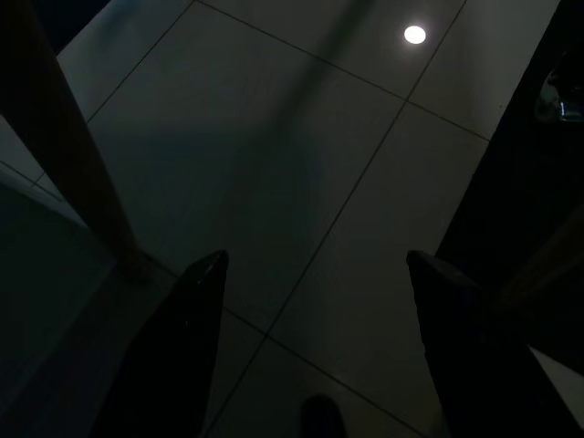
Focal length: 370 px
Depth of the spot at pixel (430, 92) from the viewer in m? The spot at pixel (430, 92) sits about 0.822 meters away.
The spot at pixel (276, 52) or the spot at pixel (341, 382): which one is farther away from the camera? The spot at pixel (276, 52), it's more distant.
What's the depth of the wooden leg at (67, 155) in this frame in m? If it isn't there, say "None". Looks like 0.288 meters.
